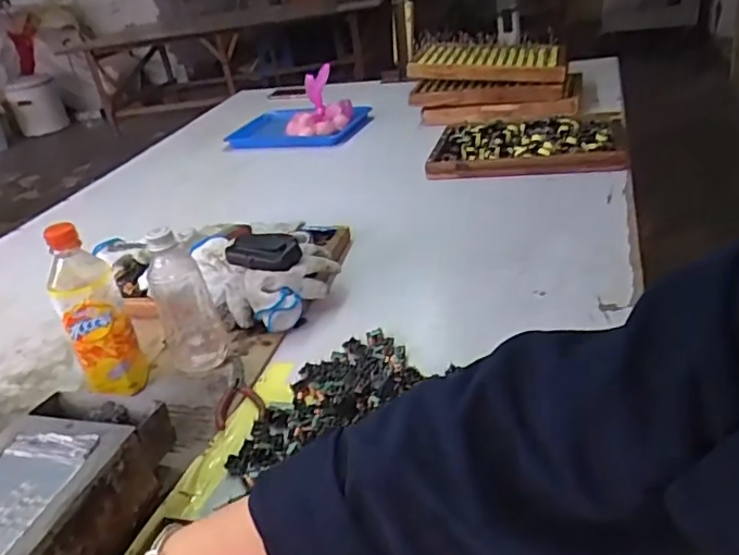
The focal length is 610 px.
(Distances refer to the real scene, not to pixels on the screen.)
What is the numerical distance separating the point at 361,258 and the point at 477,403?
61.1cm

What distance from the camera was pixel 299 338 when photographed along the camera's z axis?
2.485 ft

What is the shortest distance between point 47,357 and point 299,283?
1.235 feet

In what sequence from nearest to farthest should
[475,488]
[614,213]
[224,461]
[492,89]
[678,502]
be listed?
[678,502]
[475,488]
[224,461]
[614,213]
[492,89]

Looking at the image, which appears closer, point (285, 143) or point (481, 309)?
point (481, 309)

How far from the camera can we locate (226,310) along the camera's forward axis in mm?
797

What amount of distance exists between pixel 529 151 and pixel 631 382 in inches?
35.10

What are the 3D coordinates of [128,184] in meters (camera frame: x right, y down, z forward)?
(-0.554, -0.214, 1.414)

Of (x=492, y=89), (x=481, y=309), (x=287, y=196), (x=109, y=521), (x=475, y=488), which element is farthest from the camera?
(x=287, y=196)

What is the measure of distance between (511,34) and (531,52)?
1.702 ft

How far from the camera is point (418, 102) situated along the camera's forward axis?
1388 mm

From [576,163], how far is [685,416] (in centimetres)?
86.7

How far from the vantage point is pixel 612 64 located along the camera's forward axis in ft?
5.159

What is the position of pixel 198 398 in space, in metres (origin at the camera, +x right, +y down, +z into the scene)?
(-0.193, 0.136, 0.691)

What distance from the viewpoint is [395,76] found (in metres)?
1.748

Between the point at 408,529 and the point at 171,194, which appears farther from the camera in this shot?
the point at 171,194

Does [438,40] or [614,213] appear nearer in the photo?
[614,213]

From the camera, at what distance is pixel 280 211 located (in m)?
1.492

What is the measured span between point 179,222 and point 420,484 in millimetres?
1310

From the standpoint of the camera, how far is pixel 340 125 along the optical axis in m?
1.494

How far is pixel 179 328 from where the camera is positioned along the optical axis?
739 mm

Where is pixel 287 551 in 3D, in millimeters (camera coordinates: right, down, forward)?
(-42, 142, 318)

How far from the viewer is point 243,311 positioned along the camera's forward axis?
0.784 metres
